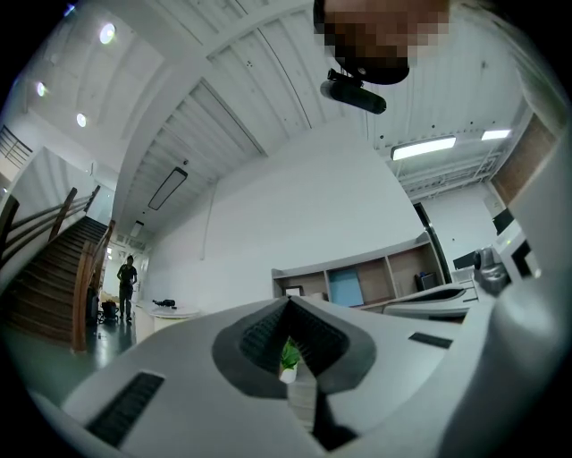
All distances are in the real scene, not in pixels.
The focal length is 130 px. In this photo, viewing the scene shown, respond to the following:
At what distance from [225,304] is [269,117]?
1.955 meters

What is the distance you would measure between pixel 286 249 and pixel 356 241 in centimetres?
46.6

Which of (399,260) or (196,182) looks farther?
(196,182)

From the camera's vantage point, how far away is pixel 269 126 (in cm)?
135.1

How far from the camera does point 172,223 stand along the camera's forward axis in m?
2.411

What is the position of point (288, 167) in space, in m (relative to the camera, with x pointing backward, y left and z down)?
(-1.271, -0.022, -0.619)

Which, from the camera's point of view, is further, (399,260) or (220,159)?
(220,159)

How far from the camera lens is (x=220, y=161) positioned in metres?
1.689

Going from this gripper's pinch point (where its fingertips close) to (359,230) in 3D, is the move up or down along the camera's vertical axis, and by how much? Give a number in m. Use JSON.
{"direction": "up", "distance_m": 0.051}

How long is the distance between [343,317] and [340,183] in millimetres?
1029

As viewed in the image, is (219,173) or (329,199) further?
(219,173)

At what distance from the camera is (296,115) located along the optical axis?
4.165 feet

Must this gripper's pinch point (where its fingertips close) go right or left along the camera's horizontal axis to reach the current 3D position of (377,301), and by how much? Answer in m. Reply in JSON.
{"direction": "right", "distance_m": 0.448}

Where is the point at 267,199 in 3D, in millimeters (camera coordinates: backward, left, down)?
(-1229, 171, -288)

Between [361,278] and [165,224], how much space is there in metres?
3.879

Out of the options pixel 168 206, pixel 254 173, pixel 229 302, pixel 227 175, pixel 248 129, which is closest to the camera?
pixel 229 302

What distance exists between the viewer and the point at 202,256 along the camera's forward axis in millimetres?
1401

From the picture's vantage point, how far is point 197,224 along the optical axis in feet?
5.690

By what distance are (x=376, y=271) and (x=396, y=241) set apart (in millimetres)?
206

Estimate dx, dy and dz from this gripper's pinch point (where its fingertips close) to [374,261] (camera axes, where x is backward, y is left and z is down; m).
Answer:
(-0.534, -0.473, 0.119)

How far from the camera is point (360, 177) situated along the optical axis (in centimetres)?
88.6

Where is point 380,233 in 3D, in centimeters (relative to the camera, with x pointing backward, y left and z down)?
(-70.2, -55.5, 2.4)

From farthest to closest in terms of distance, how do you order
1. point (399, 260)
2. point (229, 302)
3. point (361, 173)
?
point (229, 302) → point (361, 173) → point (399, 260)

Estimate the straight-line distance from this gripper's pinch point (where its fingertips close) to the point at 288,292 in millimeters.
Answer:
752

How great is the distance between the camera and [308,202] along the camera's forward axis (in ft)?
3.310

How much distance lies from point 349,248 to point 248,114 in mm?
1535

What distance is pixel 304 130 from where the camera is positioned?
1.435 m
